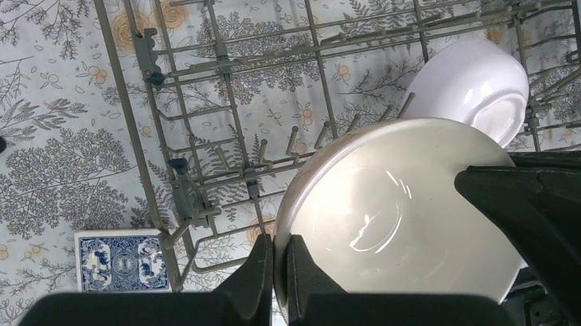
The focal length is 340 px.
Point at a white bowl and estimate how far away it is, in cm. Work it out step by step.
Pixel: (469, 87)
Endpoints: (419, 70), (526, 103)
Span in pixels = √((526 - 419)² + (103 - 70)²) = 112 px
Real span ≈ 8.5 cm
Depth = focal length · real span / span in pixels = 340 · 8.5 / 112 = 25.8 cm
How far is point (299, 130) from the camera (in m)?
0.361
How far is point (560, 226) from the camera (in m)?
0.128
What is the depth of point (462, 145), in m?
0.150
